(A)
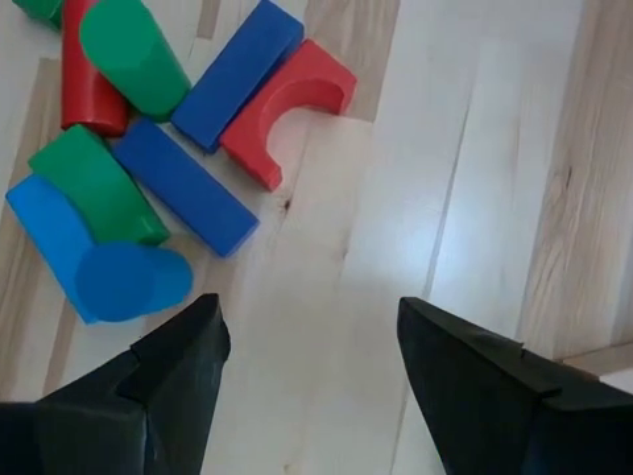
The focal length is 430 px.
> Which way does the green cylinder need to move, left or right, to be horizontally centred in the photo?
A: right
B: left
A
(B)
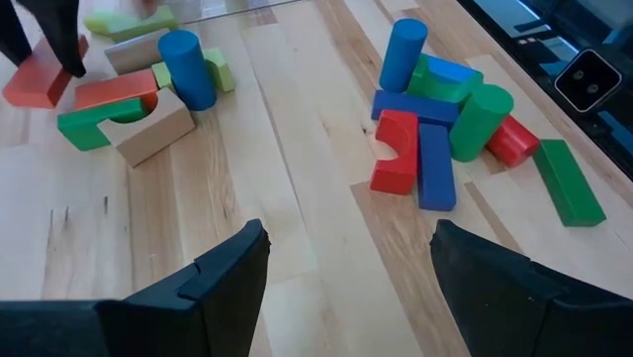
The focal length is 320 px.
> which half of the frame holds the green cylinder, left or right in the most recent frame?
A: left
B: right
B
